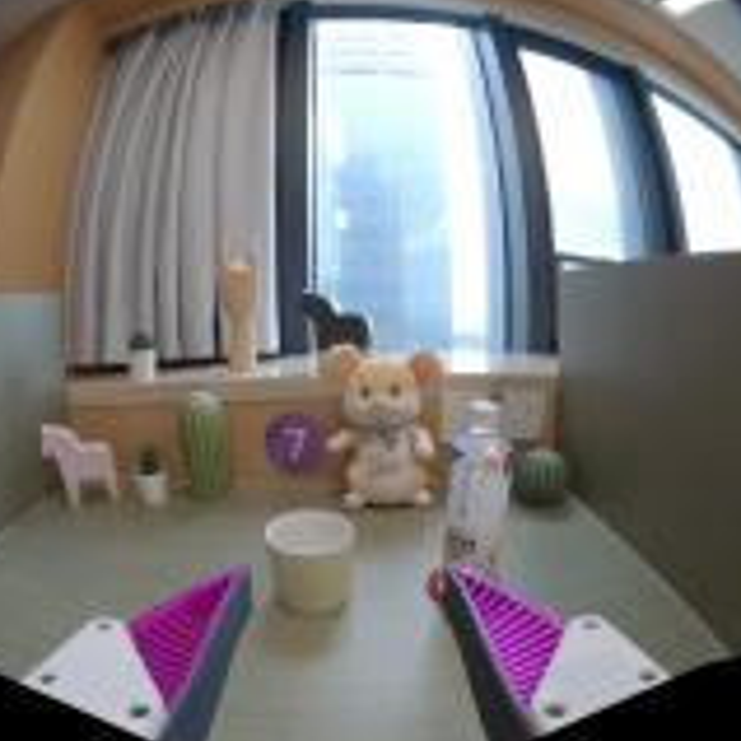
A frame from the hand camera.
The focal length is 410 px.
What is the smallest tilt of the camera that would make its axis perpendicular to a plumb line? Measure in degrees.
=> 7
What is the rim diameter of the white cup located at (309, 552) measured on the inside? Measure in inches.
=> 3.3
